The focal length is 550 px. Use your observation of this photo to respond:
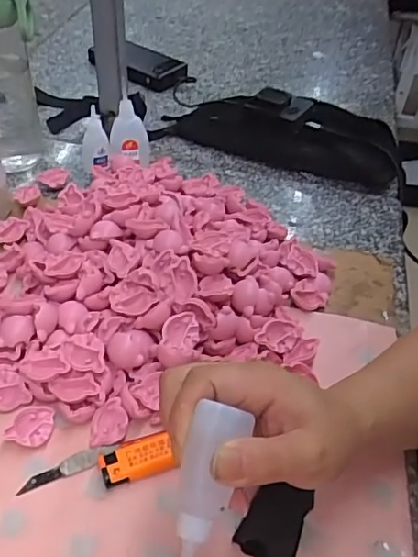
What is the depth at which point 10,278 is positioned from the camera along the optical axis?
19.54 inches

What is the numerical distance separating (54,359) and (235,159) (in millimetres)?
382

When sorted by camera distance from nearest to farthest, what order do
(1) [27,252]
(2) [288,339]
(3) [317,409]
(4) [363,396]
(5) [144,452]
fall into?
(3) [317,409], (4) [363,396], (5) [144,452], (2) [288,339], (1) [27,252]

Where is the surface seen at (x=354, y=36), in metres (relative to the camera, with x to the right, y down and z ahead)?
(0.248, -0.414, 0.956)

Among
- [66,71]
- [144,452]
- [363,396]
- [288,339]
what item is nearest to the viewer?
[363,396]

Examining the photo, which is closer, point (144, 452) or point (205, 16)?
point (144, 452)

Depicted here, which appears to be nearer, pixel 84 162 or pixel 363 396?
pixel 363 396

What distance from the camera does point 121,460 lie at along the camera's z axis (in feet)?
1.214

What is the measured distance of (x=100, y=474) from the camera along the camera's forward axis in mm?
369

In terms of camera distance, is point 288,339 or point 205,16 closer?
point 288,339

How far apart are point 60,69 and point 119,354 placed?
56.5 cm

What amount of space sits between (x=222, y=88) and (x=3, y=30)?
0.347 metres

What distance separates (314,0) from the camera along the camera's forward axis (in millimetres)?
1063

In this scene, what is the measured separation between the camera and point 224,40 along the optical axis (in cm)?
91.3

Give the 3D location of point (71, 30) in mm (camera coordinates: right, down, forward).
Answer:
(-229, -411, 911)

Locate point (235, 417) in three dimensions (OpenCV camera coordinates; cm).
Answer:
(1.2, 6.5, 25.7)

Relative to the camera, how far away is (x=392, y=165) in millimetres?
675

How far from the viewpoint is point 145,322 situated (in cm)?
42.4

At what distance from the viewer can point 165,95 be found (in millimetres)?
777

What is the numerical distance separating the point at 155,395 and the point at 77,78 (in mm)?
571

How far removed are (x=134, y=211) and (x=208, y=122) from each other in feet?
0.848

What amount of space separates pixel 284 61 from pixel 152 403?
0.667m

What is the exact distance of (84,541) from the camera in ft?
1.115
